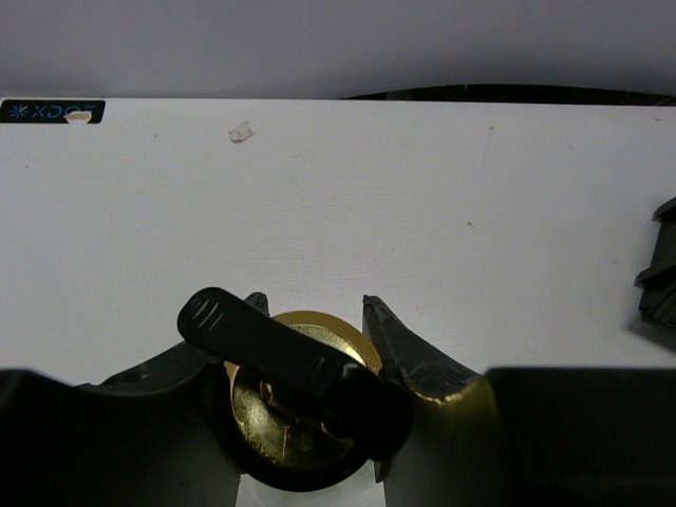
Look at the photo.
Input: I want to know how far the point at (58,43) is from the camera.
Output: 42.0cm
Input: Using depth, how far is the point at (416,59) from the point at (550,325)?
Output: 33.0cm
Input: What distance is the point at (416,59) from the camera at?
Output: 48.6cm
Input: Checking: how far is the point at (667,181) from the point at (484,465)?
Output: 57.6cm
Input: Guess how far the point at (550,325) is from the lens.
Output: 38.7cm
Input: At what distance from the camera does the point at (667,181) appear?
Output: 46.9cm
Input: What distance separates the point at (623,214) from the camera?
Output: 44.5cm
